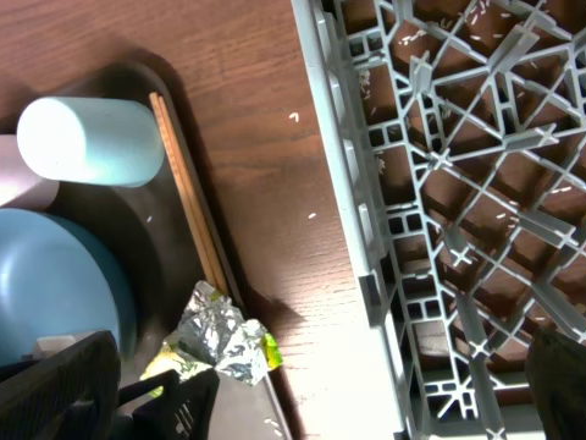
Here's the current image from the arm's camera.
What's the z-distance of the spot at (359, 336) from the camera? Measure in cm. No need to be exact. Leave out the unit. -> 33
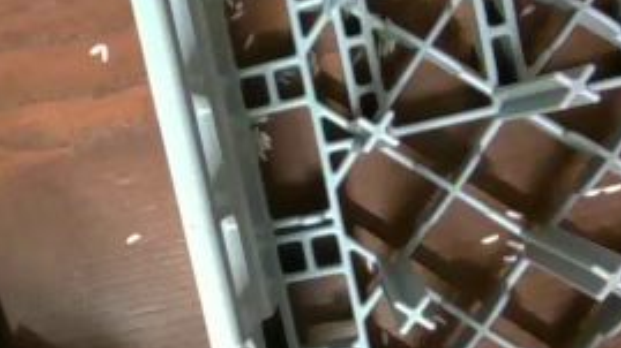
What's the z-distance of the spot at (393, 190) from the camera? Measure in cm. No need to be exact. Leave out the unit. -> 31
